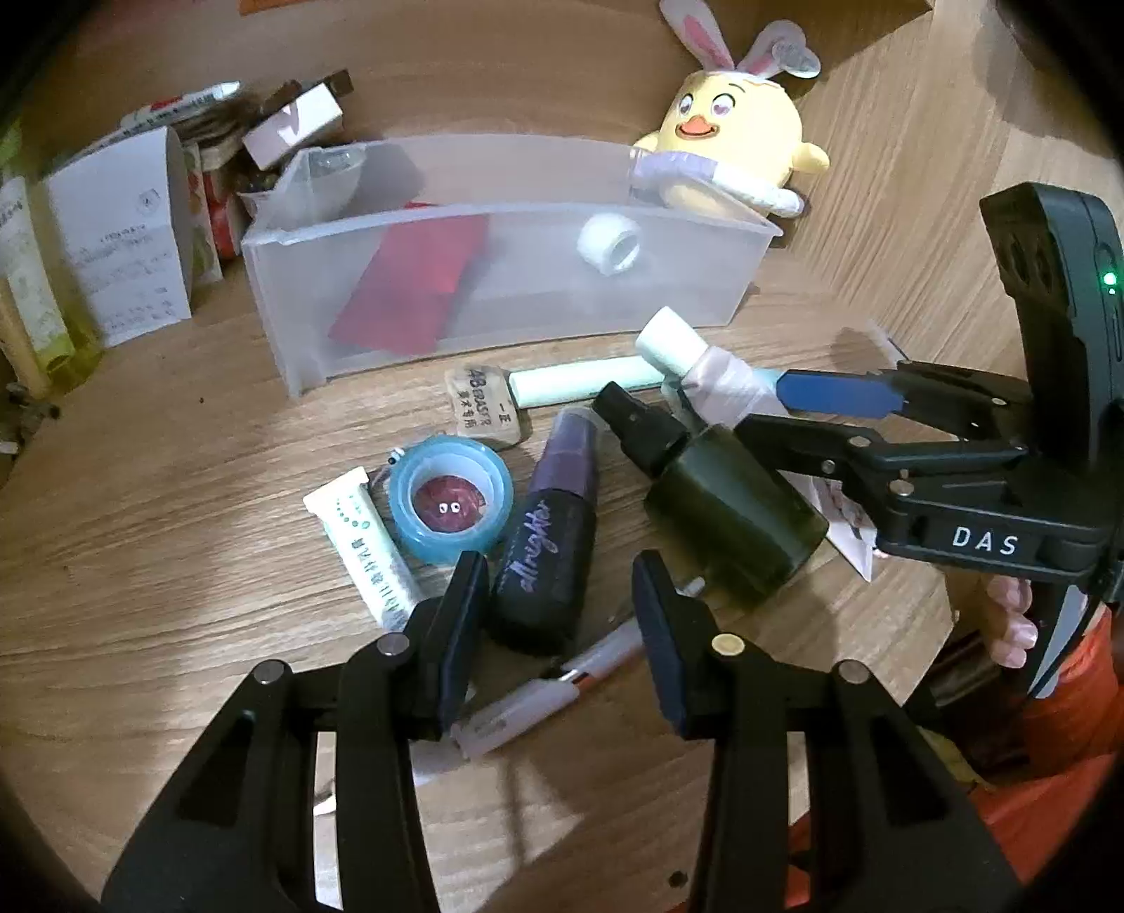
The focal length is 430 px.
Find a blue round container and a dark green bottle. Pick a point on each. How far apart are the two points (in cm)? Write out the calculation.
Blue round container: at (442, 454), depth ≈ 13.5 cm
Dark green bottle: at (739, 515), depth ≈ 12.5 cm
Difference across the image ≈ 9.5 cm
Depth difference = 13.5 - 12.5 = 1.0 cm
Total distance = √(difference across the image² + depth difference²) = √(9.5² + 1.0²) = 9.6 cm
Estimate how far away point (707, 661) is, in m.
0.072
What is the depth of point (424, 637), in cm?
8.2
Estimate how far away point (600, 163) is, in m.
0.281
